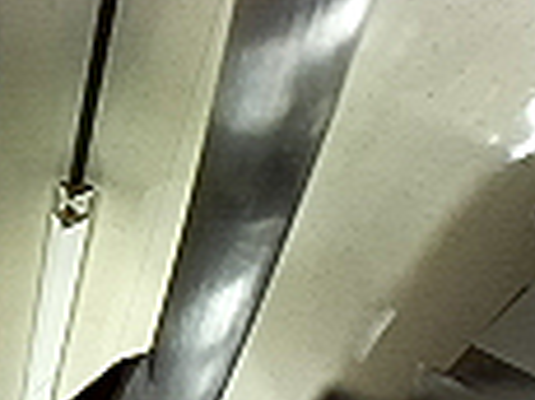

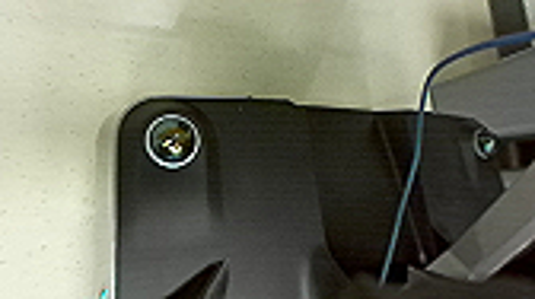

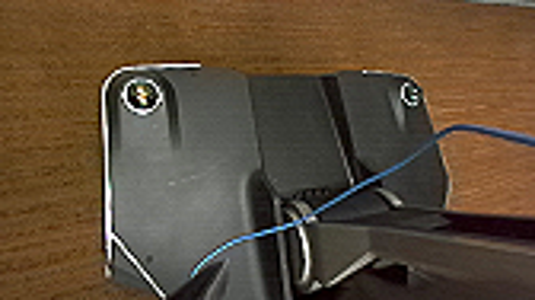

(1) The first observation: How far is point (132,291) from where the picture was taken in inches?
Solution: Depth: 40.3 in.
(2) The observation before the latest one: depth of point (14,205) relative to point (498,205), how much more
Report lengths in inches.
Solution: Point (14,205) sits 7.9 in further back.
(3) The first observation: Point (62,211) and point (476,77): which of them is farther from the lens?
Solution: Farther: point (62,211)
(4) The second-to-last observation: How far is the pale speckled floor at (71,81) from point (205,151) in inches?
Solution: approx 15.0 in
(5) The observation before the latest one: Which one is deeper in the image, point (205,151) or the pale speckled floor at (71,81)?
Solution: The pale speckled floor at (71,81) is deeper.
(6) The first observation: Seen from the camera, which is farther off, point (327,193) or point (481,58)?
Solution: Point (327,193) is further.
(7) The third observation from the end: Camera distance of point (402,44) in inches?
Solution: About 25.1 in.
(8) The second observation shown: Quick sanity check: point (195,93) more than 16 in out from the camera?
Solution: Yes
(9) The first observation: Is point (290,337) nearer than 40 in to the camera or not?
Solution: Yes
